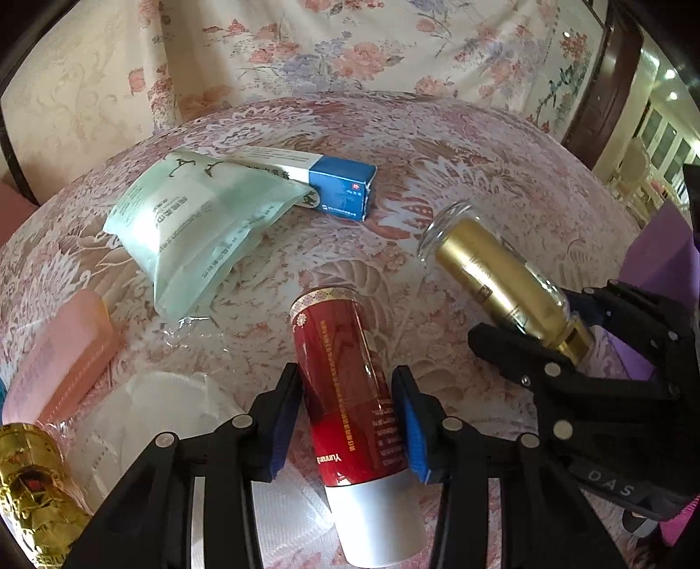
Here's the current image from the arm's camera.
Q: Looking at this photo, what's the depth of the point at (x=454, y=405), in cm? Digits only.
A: 11.6
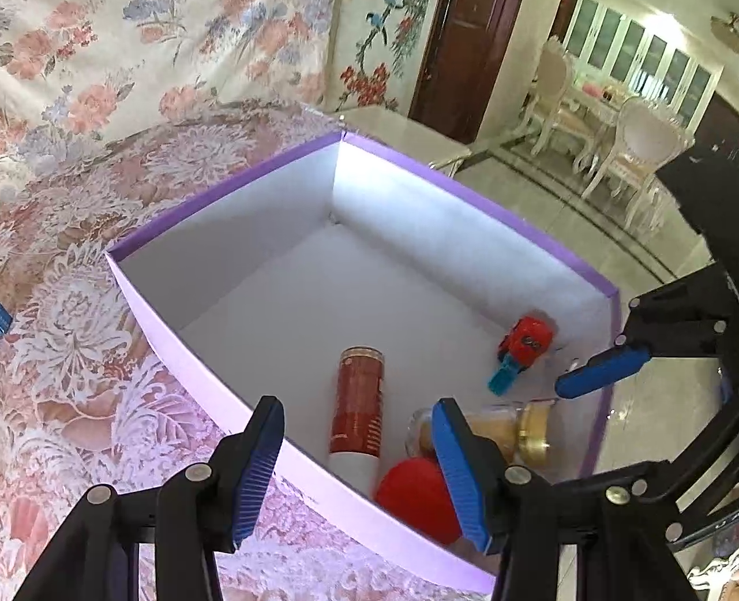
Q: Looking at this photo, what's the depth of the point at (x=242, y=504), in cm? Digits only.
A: 6.9
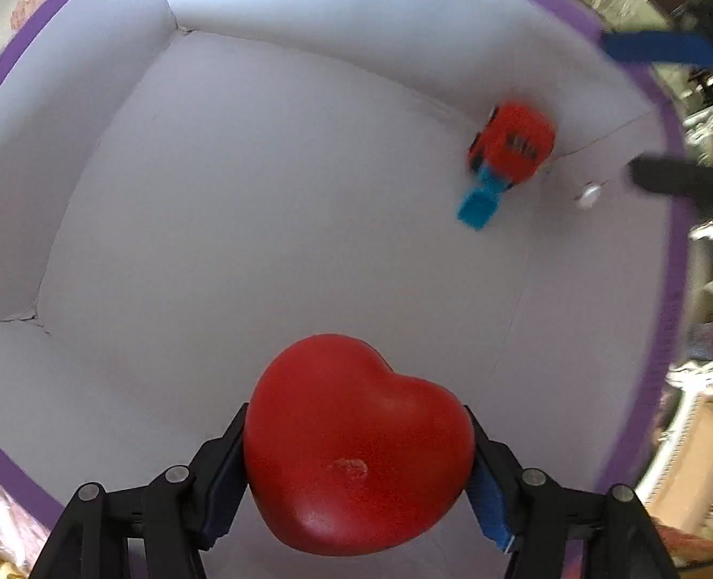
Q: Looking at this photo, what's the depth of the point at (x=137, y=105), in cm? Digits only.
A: 19.5
